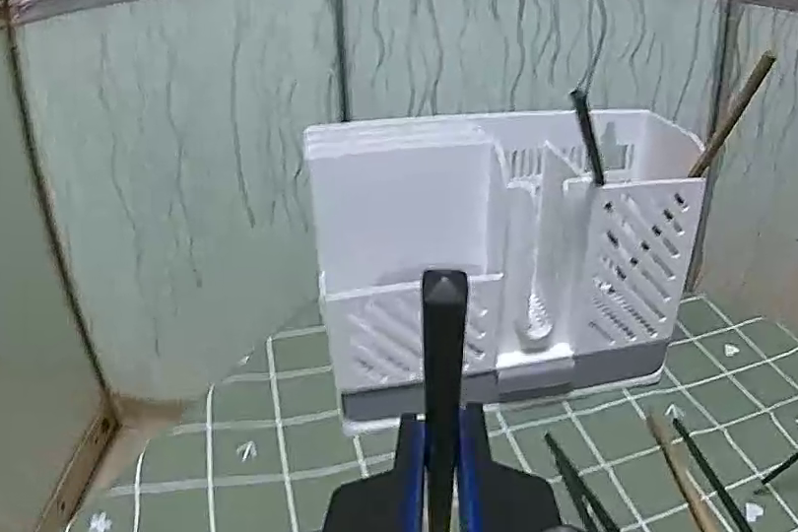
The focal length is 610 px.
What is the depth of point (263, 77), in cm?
65.6
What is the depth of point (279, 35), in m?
0.63
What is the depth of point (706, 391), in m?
0.42
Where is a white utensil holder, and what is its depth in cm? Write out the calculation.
Pixel: (574, 271)
Endpoints: (500, 114), (530, 397)
Size in the image = √((530 − 500)² + (397 − 114)²) = 285 px
Physical size ≈ 18.7 cm
Depth = focal length × physical size ÷ size in the image = 610 × 18.7 ÷ 285 = 40.0 cm
